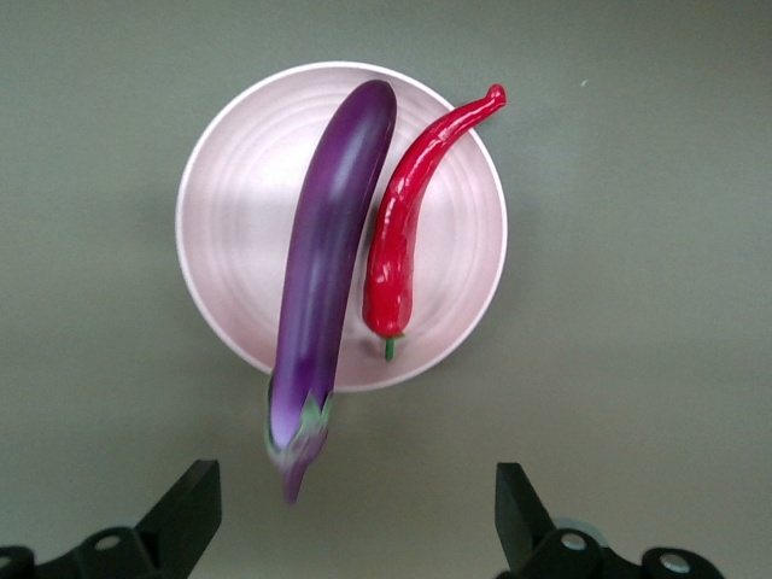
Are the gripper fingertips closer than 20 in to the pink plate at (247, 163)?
yes
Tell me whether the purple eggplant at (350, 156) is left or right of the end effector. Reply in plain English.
Compared with the jaws, the purple eggplant at (350, 156) is off to the left.
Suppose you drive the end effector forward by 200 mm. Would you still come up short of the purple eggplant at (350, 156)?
no
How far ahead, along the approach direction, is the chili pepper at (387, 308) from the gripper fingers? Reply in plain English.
Counting only the direction the gripper points, the chili pepper at (387, 308) is ahead of the jaw tips by 135 mm.
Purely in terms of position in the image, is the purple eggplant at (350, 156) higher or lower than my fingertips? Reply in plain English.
In the image, the purple eggplant at (350, 156) appears higher than the fingertips.
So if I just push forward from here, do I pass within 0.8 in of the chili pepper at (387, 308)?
no
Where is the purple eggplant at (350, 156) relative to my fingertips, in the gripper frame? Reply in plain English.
The fingertips will meet the purple eggplant at (350, 156) after a gripper-frame move of 11 mm to the left, 128 mm up and 95 mm forward.
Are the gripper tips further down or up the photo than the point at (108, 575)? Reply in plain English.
In the photo, the gripper tips appear further up.
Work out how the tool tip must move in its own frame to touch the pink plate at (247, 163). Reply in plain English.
Using the gripper's own axes, the move from the fingertips to the pink plate at (247, 163) is 75 mm to the left, 130 mm up and 127 mm forward.
